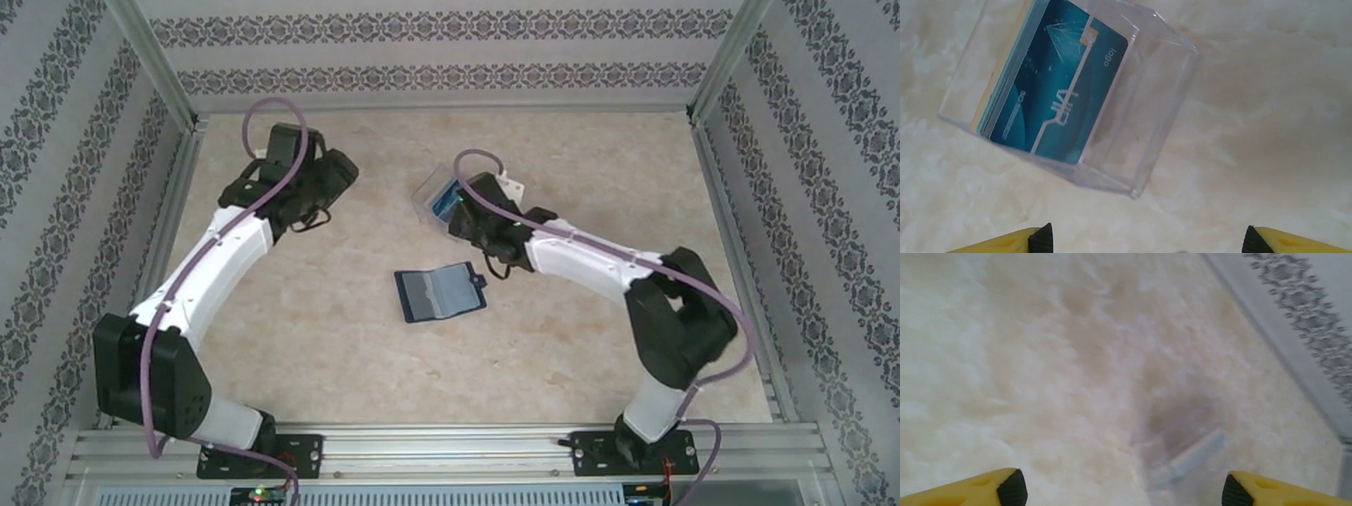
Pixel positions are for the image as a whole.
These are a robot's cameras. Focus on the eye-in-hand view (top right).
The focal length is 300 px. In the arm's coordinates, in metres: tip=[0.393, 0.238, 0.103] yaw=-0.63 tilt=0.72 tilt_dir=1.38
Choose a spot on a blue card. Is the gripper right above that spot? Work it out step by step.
Blue card: pixel (1056, 87)
Going straight down, the gripper lands at: (1202, 214)
Gap right in the picture ≈ -0.068 m
Gap up in the picture ≈ 0.072 m
Picture right, in the arm's axes = (cos(yaw), sin(yaw)) = (cos(-0.63), sin(-0.63)) = (0.808, -0.589)
Picture up, in the arm's axes = (-sin(yaw), cos(yaw)) = (0.589, 0.808)
Move = gap right × picture right + gap up × picture up = -0.068 × (0.808, -0.589) + 0.072 × (0.589, 0.808) = (-0.013, 0.098) m
Target = tip + move = (0.393, 0.238) + (-0.013, 0.098) = (0.380, 0.336) m
Length of the move = √((-0.013)² + 0.098²) = 0.099 m
Lined up (within 0.02 m)? 0.099 ≥ 0.02, so no
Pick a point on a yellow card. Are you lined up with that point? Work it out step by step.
Yellow card: pixel (998, 71)
Going straight down, the gripper lands at: (1202, 214)
Gap right in the picture ≈ -0.094 m
Gap up in the picture ≈ 0.079 m
Picture right, in the arm's axes = (cos(yaw), sin(yaw)) = (cos(-0.63), sin(-0.63)) = (0.808, -0.589)
Picture up, in the arm's axes = (-sin(yaw), cos(yaw)) = (0.589, 0.808)
Move = gap right × picture right + gap up × picture up = -0.094 × (0.808, -0.589) + 0.079 × (0.589, 0.808) = (-0.029, 0.119) m
Target = tip + move = (0.393, 0.238) + (-0.029, 0.119) = (0.364, 0.357) m
Length of the move = √((-0.029)² + 0.119²) = 0.122 m
Lined up (within 0.02 m)? 0.122 ≥ 0.02, so no
